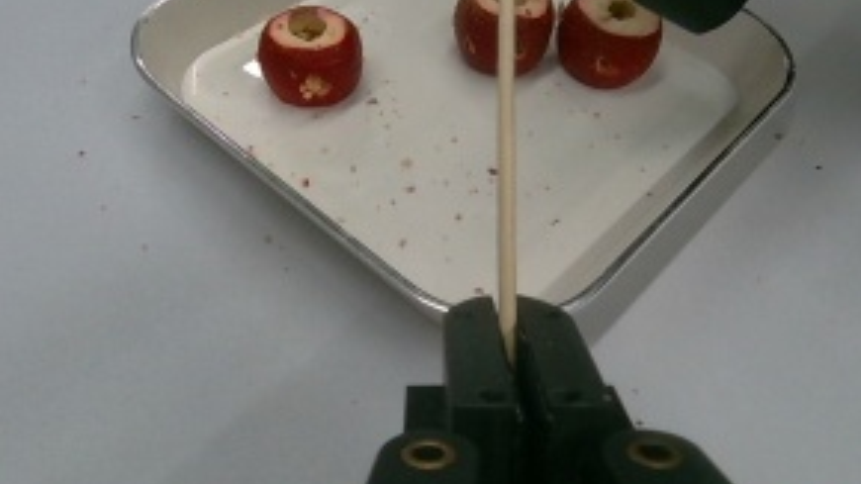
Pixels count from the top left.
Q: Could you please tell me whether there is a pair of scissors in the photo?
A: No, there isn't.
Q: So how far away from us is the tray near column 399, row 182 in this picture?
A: It's roughly 173 mm from the lens.
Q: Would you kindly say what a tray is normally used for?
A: Holding or carrying items
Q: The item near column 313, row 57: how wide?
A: 29 mm, roughly.
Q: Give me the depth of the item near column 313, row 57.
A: About 174 mm from the camera.
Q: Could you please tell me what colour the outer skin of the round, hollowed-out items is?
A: The outer skin of the round items is red.
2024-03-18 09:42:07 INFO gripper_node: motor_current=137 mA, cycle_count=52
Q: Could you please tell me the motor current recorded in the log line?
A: 137 mA
